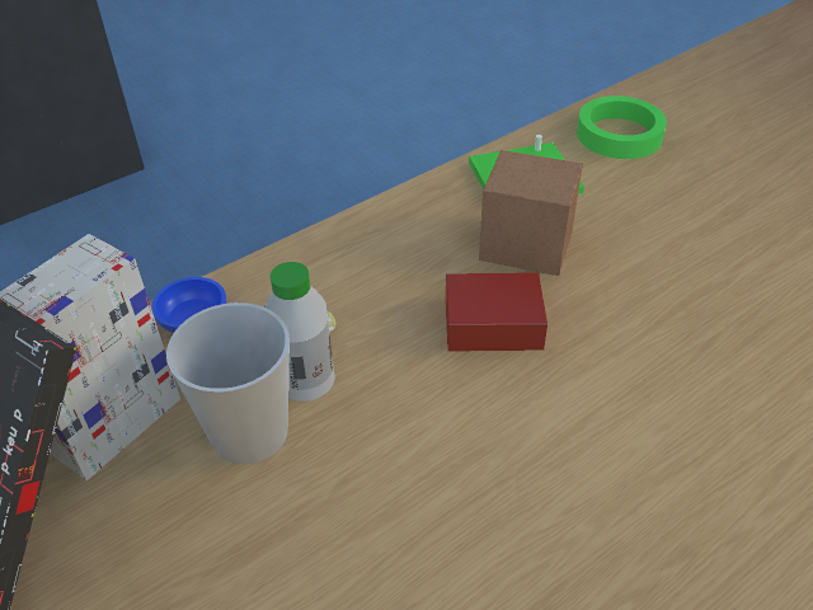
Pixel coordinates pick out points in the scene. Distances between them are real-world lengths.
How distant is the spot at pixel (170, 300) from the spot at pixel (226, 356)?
6.0 inches
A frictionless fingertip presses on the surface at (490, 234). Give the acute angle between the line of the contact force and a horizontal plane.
0 degrees
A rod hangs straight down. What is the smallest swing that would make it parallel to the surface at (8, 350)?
36 degrees
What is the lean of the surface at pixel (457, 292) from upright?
90 degrees
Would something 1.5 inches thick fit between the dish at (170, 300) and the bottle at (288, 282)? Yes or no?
yes
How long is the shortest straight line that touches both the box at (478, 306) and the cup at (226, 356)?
5.9 inches
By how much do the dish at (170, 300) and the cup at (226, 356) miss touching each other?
3.4 inches
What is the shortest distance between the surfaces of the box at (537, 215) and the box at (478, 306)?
1.5 inches
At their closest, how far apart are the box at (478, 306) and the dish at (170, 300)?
8.0 inches
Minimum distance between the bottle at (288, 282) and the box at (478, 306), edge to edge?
4.1 inches
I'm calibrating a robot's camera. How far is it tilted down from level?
44 degrees
